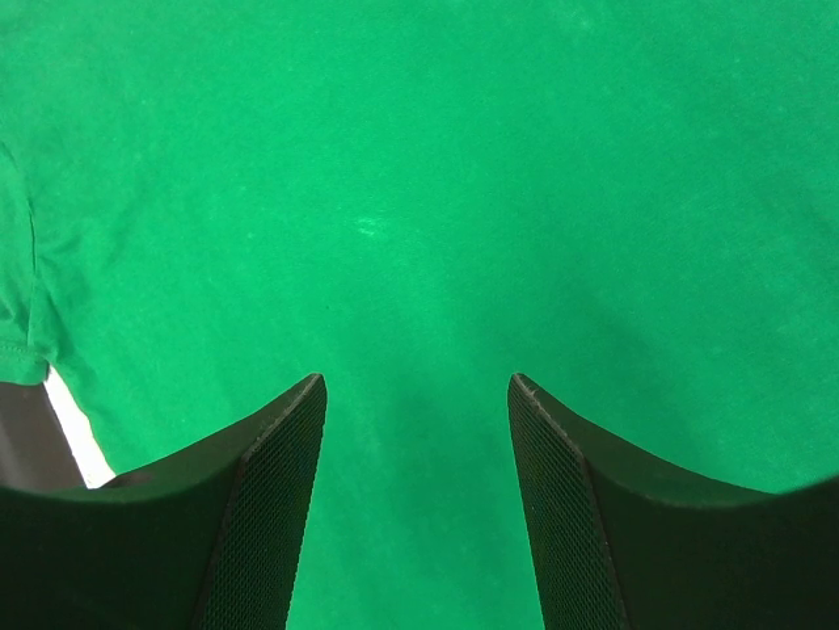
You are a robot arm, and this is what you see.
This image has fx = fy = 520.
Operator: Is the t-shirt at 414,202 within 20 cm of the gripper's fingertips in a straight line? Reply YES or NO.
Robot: YES
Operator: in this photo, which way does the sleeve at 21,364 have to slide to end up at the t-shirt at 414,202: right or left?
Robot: Right
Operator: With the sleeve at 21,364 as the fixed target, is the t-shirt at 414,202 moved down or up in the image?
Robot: Down
